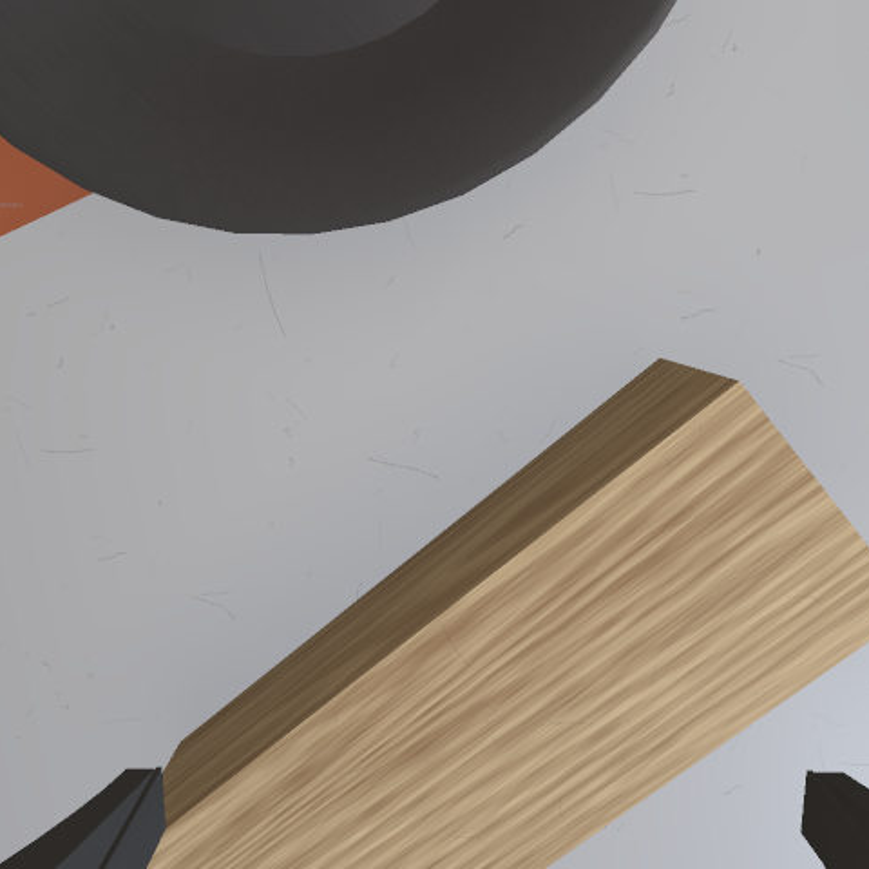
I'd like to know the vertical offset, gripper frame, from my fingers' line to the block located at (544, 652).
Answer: 15 millimetres up.
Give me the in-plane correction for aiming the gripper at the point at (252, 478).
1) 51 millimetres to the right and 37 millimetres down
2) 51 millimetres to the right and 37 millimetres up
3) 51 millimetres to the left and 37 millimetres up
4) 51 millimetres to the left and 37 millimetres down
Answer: 3) 51 millimetres to the left and 37 millimetres up
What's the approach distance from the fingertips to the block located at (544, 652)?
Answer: 21 millimetres.
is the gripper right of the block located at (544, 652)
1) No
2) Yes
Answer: 1) No
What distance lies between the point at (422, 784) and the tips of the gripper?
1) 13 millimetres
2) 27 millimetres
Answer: 2) 27 millimetres
